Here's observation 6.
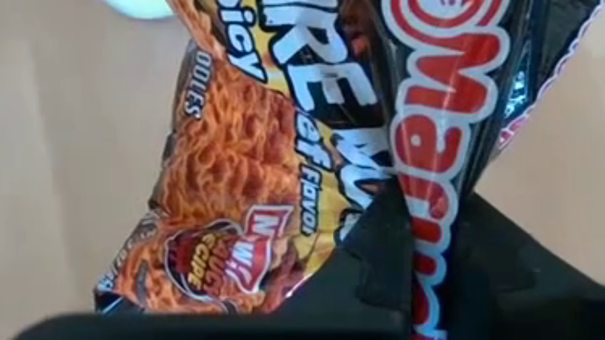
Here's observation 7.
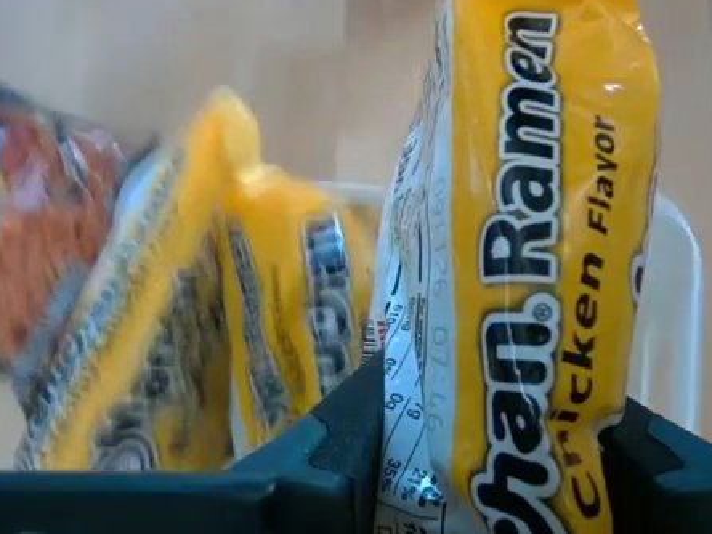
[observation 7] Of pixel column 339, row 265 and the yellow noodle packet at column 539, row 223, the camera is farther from pixel column 339, row 265.
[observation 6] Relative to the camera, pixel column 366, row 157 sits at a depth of 0.095 m.
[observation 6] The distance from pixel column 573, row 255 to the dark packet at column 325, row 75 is 0.224 m.
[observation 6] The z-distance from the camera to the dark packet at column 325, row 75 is 0.093 m.
